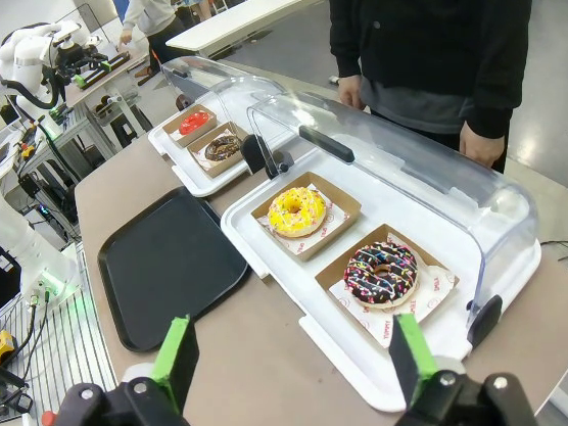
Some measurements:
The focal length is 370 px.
What is the depth separation between pixel [399, 172] and pixel [247, 386], the farther of the two? Tell me briefly.
Answer: Around 8 cm, I think.
How far into the scene is pixel [54, 290], counting from the camera? Tell me briefly.
Answer: The depth is 89 cm.
I want to know how far pixel [34, 252] is from the camera. Tell me briefly.
Answer: About 84 cm from the camera.
If you measured from the camera, would pixel [76, 164] or pixel [156, 166] be closer? Tell me briefly.
Answer: It looks like pixel [156, 166] is nearer.
